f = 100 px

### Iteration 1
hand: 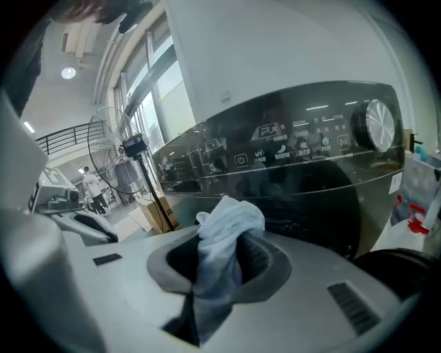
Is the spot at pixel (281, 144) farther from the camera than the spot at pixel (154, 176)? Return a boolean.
false
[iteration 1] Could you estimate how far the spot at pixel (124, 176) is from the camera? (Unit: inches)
91.2 in

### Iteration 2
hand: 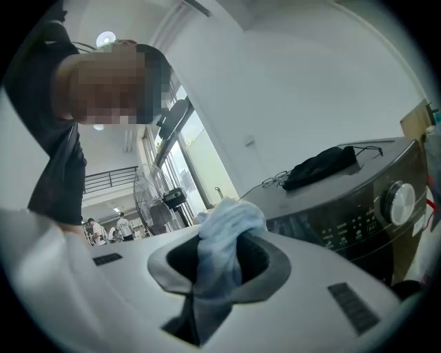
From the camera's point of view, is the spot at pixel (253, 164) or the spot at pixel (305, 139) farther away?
the spot at pixel (253, 164)
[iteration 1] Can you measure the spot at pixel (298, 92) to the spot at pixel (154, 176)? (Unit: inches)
106.9 in
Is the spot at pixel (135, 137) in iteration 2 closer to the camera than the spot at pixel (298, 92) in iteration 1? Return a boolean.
false
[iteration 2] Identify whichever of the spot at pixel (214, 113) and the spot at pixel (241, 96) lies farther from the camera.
the spot at pixel (214, 113)
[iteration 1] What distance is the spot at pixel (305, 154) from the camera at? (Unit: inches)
4.1 in
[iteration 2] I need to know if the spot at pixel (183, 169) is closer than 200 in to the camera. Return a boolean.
true
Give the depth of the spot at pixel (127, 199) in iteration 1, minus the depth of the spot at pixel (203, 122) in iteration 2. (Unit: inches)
66.9 in
